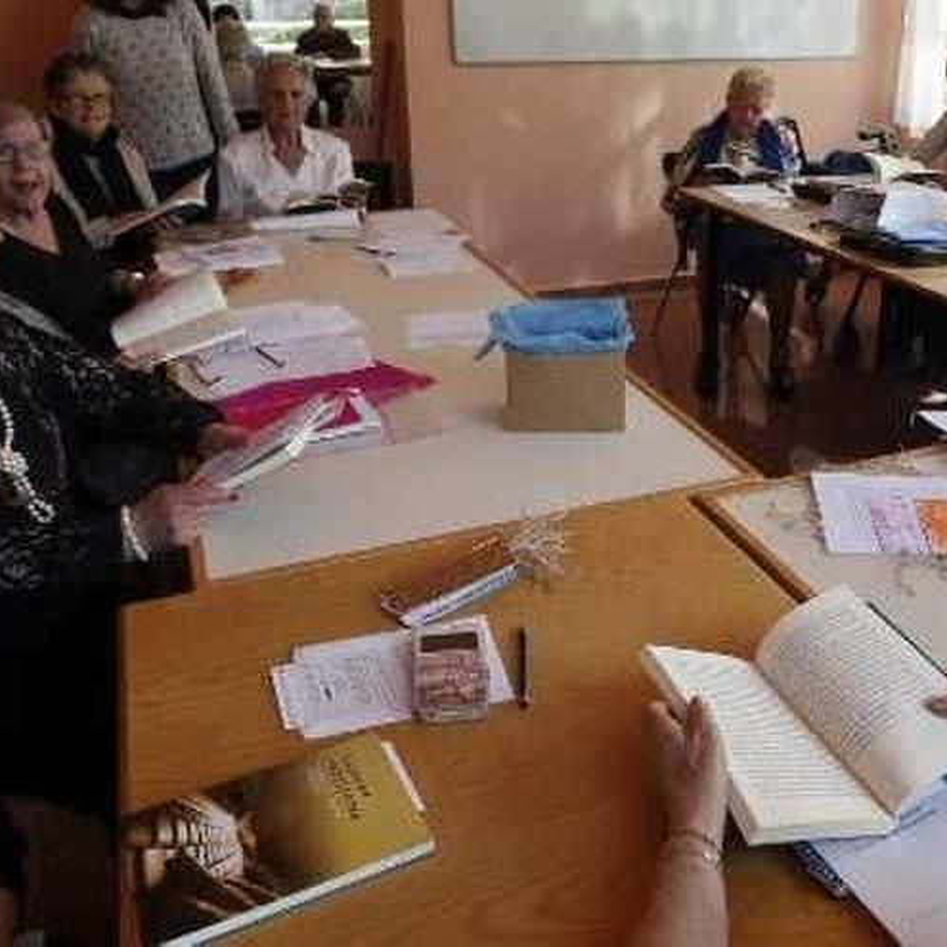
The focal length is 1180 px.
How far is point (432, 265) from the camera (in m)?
3.08
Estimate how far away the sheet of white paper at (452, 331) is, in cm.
251.2
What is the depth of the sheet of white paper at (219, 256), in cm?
310.9
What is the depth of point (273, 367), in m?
2.30
